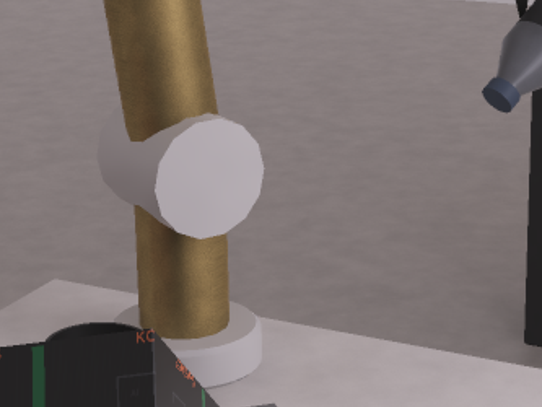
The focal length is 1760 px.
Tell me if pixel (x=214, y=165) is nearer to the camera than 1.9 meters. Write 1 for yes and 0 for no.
1
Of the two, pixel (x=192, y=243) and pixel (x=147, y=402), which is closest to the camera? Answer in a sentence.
Pixel (x=147, y=402) is closer.
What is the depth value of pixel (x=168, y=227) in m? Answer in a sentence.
I'd say 1.36 meters.
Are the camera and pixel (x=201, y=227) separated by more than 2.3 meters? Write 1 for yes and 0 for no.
0
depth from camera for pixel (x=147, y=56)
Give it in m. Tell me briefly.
About 1.31 meters from the camera.
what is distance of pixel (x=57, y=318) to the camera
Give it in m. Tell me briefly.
1.53 meters.
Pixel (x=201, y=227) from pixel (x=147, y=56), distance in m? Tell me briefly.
Around 0.14 meters.
